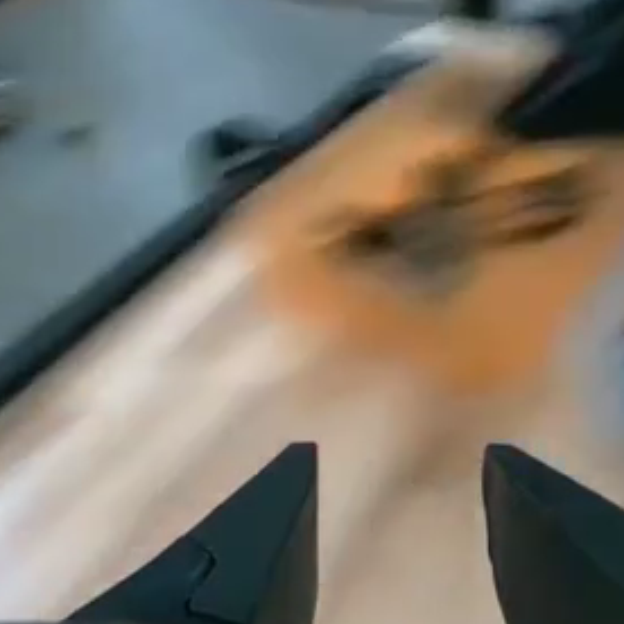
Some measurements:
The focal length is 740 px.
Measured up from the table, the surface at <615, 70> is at 14.5 cm.
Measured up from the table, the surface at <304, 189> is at 4.1 cm.
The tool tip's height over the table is 21.9 cm.
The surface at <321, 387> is 0.0 cm above the table.
